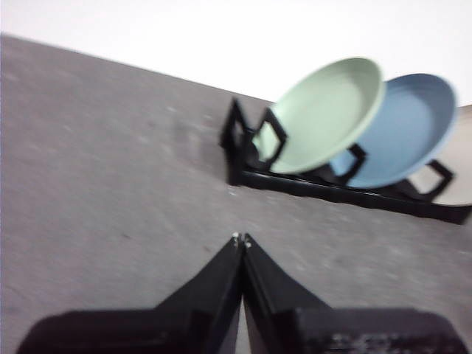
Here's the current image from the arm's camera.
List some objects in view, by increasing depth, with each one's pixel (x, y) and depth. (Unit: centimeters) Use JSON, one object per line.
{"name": "black dish rack", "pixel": [244, 167], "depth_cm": 42.5}
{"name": "light green plate", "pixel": [326, 113], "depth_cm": 47.1}
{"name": "blue plate", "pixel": [416, 116], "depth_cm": 48.7}

